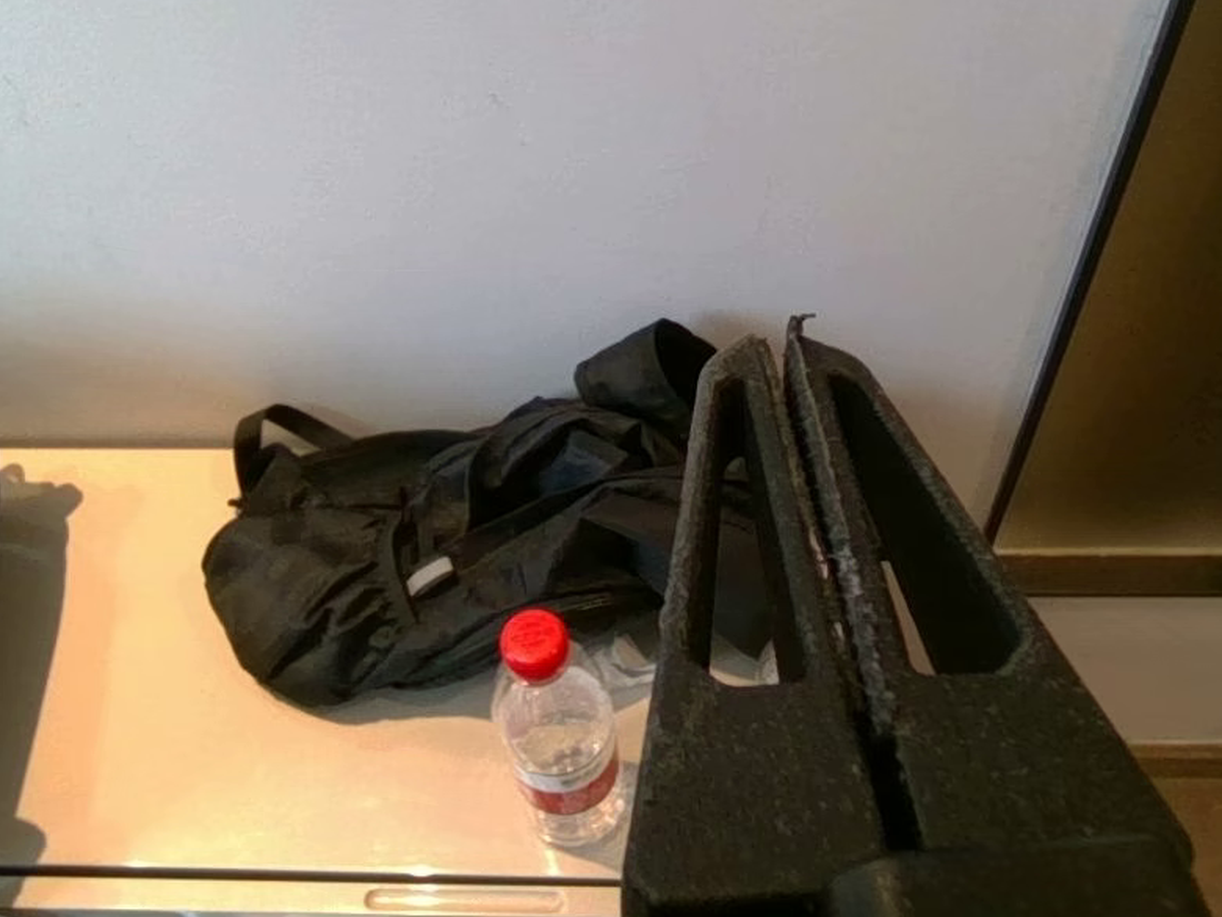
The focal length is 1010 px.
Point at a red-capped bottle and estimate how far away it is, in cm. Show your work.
Position in the image: (552, 704)
Opposite edges: (507, 745), (611, 706)
Apparent size = sqrt((611 - 507)**2 + (745 - 706)**2) = 111 px
True size ~ 5.5 cm
Depth = focal length * true size / apparent size = 1010 * 5.5 / 111 = 50.0 cm
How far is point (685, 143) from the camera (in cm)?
61.0
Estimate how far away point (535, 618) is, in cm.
46.9
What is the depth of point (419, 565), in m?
0.64
